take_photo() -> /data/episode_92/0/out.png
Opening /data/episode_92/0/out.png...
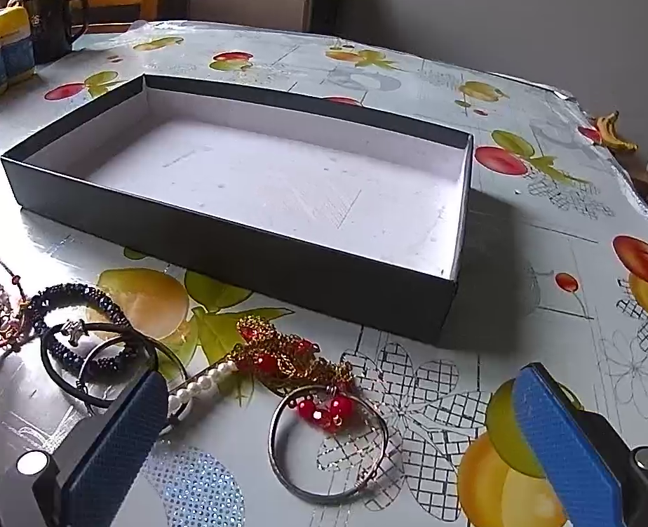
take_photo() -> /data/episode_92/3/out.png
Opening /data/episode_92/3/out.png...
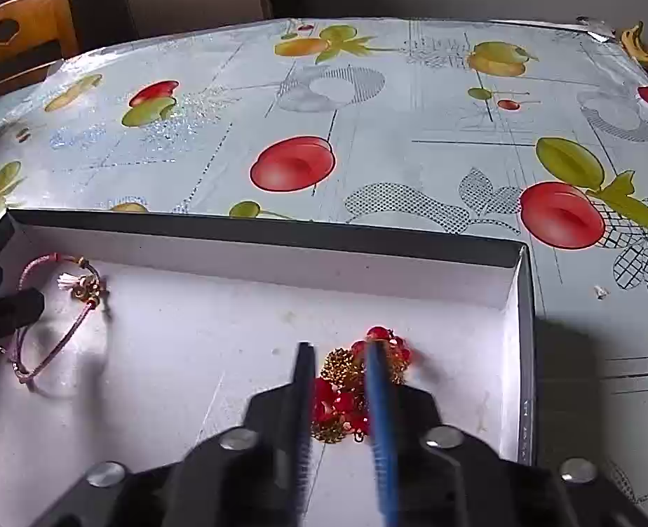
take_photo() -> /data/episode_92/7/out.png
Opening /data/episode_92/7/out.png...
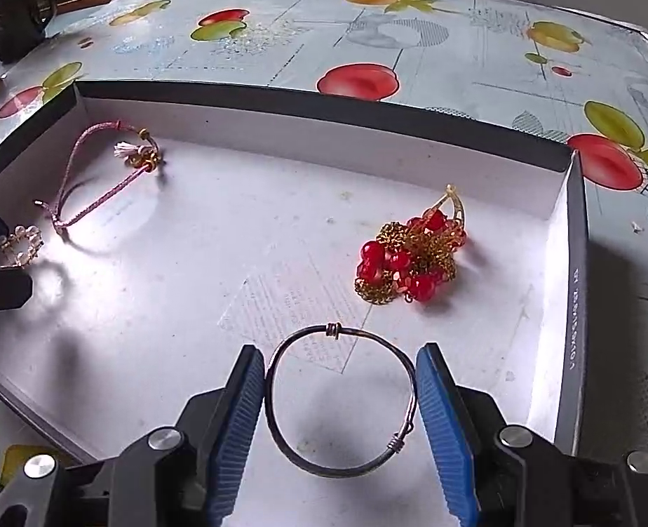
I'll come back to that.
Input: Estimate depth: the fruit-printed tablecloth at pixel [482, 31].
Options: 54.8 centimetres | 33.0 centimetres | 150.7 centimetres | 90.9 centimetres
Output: 33.0 centimetres
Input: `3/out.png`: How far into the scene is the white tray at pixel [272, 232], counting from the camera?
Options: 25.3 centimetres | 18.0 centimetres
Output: 18.0 centimetres
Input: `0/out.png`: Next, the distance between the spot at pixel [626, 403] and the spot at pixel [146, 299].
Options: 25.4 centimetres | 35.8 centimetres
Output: 25.4 centimetres
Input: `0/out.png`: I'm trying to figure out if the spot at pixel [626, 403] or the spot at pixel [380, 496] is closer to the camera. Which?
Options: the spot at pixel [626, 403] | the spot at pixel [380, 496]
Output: the spot at pixel [380, 496]
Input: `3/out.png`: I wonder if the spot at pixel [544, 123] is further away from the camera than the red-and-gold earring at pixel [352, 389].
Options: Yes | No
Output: Yes
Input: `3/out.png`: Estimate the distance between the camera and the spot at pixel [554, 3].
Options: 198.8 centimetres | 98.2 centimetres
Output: 98.2 centimetres
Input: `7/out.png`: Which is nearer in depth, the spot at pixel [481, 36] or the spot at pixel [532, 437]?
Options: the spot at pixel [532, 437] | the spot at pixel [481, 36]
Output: the spot at pixel [532, 437]
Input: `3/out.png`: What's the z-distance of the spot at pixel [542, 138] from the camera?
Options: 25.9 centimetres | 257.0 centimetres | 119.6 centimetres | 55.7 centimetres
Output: 25.9 centimetres
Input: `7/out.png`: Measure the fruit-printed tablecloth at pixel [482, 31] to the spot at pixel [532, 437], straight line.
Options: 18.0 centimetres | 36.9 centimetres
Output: 36.9 centimetres
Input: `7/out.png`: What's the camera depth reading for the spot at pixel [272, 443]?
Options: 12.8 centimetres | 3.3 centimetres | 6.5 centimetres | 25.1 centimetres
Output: 12.8 centimetres
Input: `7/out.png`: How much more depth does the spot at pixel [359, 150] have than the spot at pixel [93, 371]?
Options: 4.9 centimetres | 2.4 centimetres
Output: 4.9 centimetres
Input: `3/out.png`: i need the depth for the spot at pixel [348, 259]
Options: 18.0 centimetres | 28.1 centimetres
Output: 18.0 centimetres
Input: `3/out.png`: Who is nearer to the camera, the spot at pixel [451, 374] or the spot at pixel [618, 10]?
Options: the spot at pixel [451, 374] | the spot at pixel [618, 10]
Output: the spot at pixel [451, 374]
